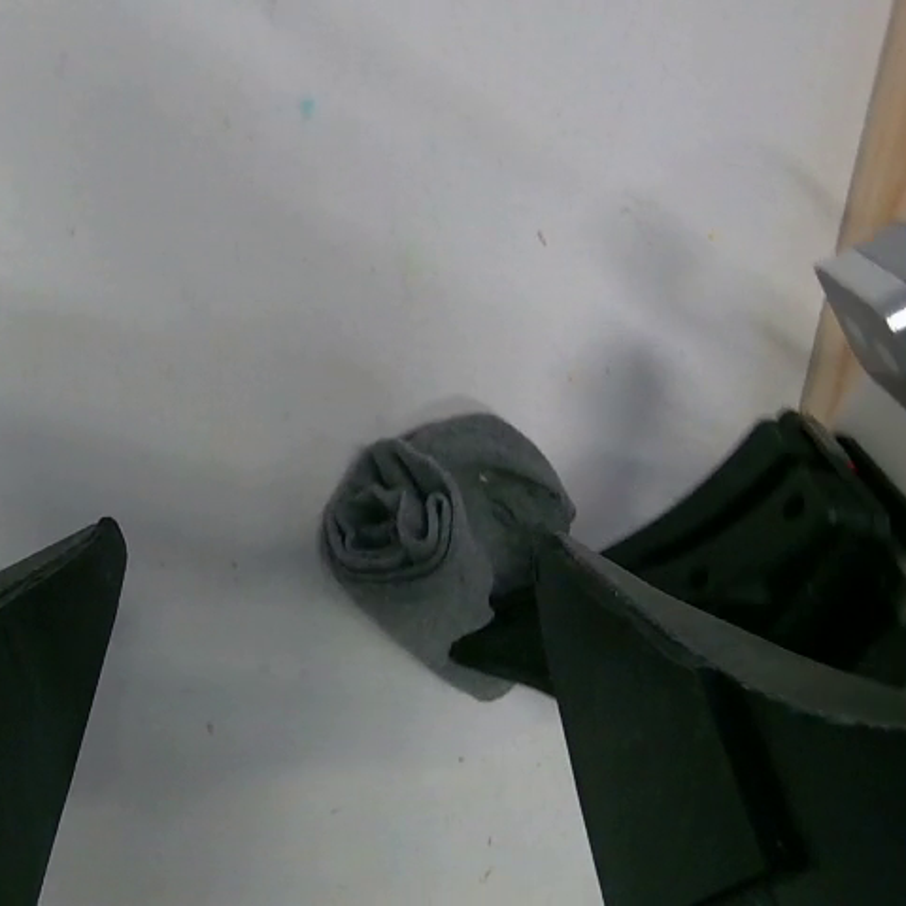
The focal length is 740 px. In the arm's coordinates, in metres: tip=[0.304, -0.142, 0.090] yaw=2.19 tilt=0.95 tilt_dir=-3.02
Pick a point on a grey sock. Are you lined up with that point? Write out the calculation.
Grey sock: pixel (433, 520)
Going straight down, the gripper lands at: (188, 498)
Offset right in the picture ≈ 0.063 m
Offset up in the picture ≈ -0.006 m
Picture right, in the arm's axes = (cos(yaw), sin(yaw)) = (cos(2.19), sin(2.19)) = (-0.580, 0.814)
Picture up, in the arm's axes = (-sin(yaw), cos(yaw)) = (-0.814, -0.580)
Move = offset right · picture right + offset up · picture up = 0.063 · (-0.580, 0.814) + (-0.006) · (-0.814, -0.580) = (-0.032, 0.055) m
Target = tip + move = (0.304, -0.142) + (-0.032, 0.055) = (0.272, -0.087) m
Distance to move = √((-0.032)² + 0.055²) = 0.064 m
Lined up (within 0.02 m)? 0.064 ≥ 0.02, so no
